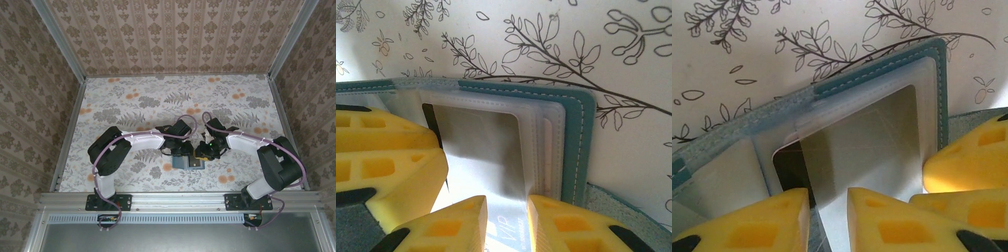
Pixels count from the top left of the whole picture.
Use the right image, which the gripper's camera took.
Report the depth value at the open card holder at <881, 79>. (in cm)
10.4 cm
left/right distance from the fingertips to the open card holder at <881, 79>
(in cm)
Right 1.9 cm
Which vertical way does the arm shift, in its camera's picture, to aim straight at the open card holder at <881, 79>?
Up
